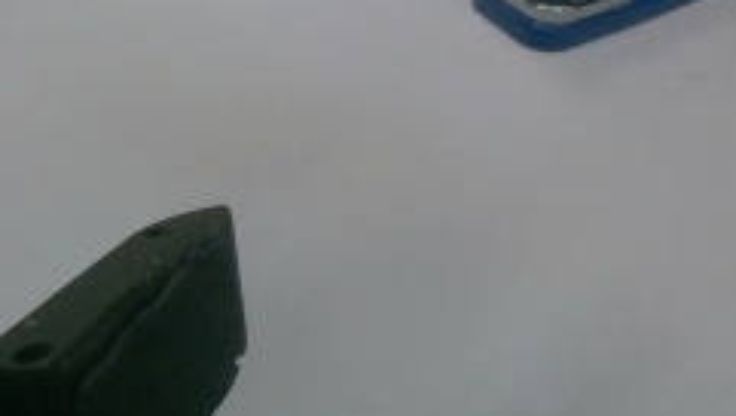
1. Tell me the distance between the surface at column 172, row 136 and the surface at column 502, row 197.
Around 4.4 in, point to point.
2. Compute the norm of the vector from the surface at column 105, row 166 to the surface at column 319, row 298.
My estimate is 3.5 in.
3. What's the camera's distance to the surface at column 319, row 298?
The camera is 7.1 in from the surface at column 319, row 298.
4. Can you tell how far the surface at column 621, row 368 is from the camera?
6.2 in.
5. Which is the closer of the two, the surface at column 642, row 169 or the surface at column 480, row 286?
I'd say the surface at column 480, row 286.
6. From where this photo was taken, how far away is the surface at column 502, row 197?
It's about 8.0 in away.
